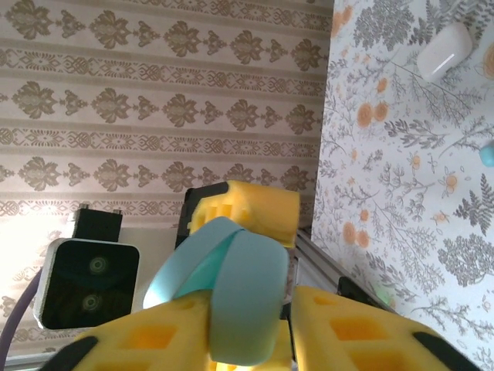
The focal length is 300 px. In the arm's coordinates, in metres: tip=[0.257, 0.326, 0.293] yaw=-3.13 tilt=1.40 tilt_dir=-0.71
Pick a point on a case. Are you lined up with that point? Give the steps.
Case: at (243, 294)
Spot straight below the gripper: (253, 300)
Error right in the picture ≈ 0.013 m (as if seen from straight overhead; perspective puts the point's pixel left of the landing spot)
Error up in the picture ≈ 0.003 m
Picture right, in the arm's axes = (cos(yaw), sin(yaw)) = (cos(-3.13), sin(-3.13)) = (-1.000, -0.012)
Picture up, in the arm's axes = (-sin(yaw), cos(yaw)) = (0.012, -1.000)
Move = error right × picture right + error up × picture up = 0.013 × (-1.000, -0.012) + 0.003 × (0.012, -1.000) = (-0.013, -0.003) m
Target = tip + move = (0.257, 0.326) + (-0.013, -0.003) = (0.244, 0.323) m
Distance to move = √((-0.013)² + (-0.003)²) = 0.013 m
Lined up (within 0.02 m)? 0.013 < 0.02, so yes
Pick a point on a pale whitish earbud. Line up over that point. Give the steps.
Pale whitish earbud: at (445, 49)
Spot straight below the gripper: (253, 300)
Error right in the picture ≈ -0.118 m (as if seen from straight overhead; perspective puts the point's pixel right of the landing spot)
Error up in the picture ≈ 0.234 m
Picture right, in the arm's axes = (cos(yaw), sin(yaw)) = (cos(-3.13), sin(-3.13)) = (-1.000, -0.012)
Picture up, in the arm's axes = (-sin(yaw), cos(yaw)) = (0.012, -1.000)
Move = error right × picture right + error up × picture up = -0.118 × (-1.000, -0.012) + 0.234 × (0.012, -1.000) = (0.121, -0.233) m
Target = tip + move = (0.257, 0.326) + (0.121, -0.233) = (0.378, 0.093) m
Distance to move = √(0.121² + (-0.233)²) = 0.263 m
Lined up to begin with (within 0.02 m)? 0.263 ≥ 0.02, so no
